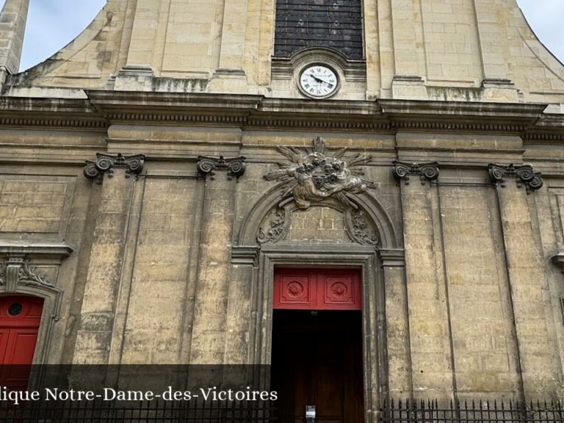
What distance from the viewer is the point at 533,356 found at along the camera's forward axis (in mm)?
8771

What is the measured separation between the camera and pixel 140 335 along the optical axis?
30.0 feet

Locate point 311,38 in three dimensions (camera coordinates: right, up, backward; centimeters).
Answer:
(68, 390, -1197)

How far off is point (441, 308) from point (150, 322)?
504cm

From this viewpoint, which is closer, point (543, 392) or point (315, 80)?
point (543, 392)

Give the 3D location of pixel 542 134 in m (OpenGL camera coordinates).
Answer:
(5.37, 1.60, -10.61)

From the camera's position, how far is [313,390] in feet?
42.5

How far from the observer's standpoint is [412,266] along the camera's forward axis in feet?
30.9

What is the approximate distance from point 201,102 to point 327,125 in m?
2.48

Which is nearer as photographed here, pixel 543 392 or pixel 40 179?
pixel 543 392

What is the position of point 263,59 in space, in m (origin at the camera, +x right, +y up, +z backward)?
(-0.40, 3.27, -11.47)

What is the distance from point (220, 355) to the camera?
29.3 feet

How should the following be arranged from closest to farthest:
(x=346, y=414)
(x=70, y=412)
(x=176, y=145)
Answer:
(x=70, y=412)
(x=176, y=145)
(x=346, y=414)

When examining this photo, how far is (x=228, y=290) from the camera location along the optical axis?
9329mm

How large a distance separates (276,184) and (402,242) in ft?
8.59

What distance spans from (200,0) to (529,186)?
26.5ft

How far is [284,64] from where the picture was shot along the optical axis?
37.1 feet

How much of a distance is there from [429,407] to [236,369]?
3160 millimetres

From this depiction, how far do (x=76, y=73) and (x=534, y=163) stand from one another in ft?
32.4

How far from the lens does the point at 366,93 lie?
1104 cm

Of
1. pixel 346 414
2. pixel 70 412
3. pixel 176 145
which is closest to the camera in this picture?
pixel 70 412

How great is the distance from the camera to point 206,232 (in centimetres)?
968

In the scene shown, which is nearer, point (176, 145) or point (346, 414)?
point (176, 145)
